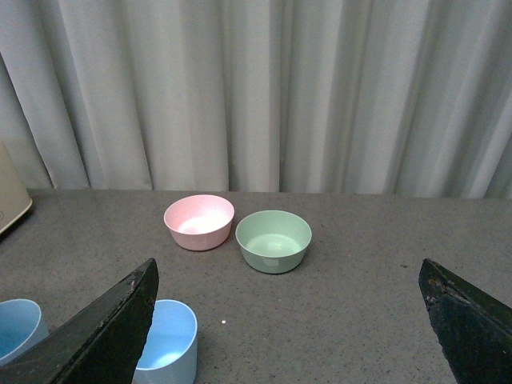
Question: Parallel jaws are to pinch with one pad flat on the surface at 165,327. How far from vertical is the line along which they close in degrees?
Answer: 83°

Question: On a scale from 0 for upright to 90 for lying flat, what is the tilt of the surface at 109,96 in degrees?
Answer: 7°

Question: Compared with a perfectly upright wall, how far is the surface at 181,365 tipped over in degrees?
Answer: 5°

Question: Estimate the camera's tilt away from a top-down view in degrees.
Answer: 61°

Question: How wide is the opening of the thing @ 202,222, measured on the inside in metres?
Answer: 0.115 meters

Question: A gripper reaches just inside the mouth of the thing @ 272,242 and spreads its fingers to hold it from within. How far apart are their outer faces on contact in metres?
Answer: 0.113 meters

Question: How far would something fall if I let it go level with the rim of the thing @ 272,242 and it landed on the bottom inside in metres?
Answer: 0.045 meters

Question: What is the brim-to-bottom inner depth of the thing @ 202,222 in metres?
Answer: 0.045 meters

